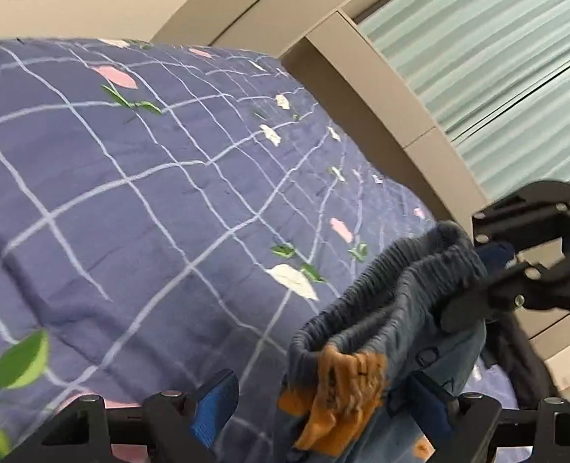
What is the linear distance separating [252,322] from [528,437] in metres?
0.186

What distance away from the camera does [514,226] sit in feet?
0.589

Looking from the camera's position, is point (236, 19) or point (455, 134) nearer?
point (236, 19)

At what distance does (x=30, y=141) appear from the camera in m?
0.168

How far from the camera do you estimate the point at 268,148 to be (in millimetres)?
486

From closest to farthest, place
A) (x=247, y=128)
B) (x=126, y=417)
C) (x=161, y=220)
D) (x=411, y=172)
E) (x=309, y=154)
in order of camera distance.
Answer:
(x=126, y=417), (x=161, y=220), (x=247, y=128), (x=309, y=154), (x=411, y=172)

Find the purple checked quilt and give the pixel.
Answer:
(93,203)

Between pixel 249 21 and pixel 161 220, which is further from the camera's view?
pixel 249 21

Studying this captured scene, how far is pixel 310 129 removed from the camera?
0.791 m

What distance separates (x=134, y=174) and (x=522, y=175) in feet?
7.793

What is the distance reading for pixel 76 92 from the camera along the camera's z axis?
22.6cm

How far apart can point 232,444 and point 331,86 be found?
1776mm

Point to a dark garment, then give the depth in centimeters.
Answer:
(518,359), 91.3 centimeters

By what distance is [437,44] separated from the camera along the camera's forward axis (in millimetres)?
1834

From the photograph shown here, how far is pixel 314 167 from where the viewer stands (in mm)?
615

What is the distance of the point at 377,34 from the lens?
1.874 metres

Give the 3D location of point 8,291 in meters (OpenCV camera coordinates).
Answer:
(-0.115, 0.019, 0.123)

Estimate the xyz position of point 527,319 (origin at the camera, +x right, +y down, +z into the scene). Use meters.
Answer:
(1.438, 0.485, 1.858)

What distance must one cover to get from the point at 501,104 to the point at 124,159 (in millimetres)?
2253
